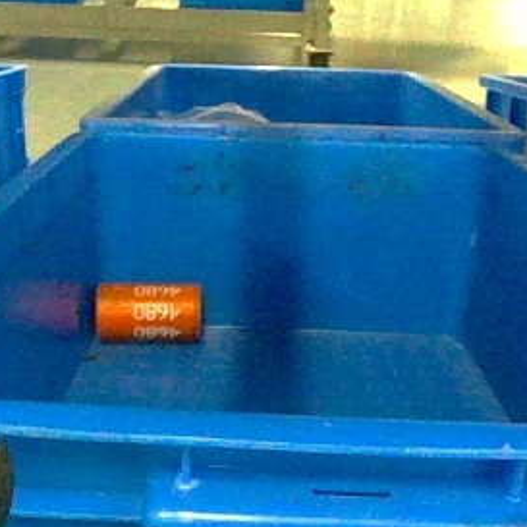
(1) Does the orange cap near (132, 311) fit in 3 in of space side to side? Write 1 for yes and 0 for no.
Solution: 1
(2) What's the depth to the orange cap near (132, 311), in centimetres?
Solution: Around 58.3 cm.
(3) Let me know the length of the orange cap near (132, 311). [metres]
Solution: 0.078 m, roughly.
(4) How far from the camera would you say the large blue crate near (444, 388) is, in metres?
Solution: Around 0.555 m.
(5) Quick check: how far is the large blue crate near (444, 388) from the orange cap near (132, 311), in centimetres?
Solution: 23.6 cm
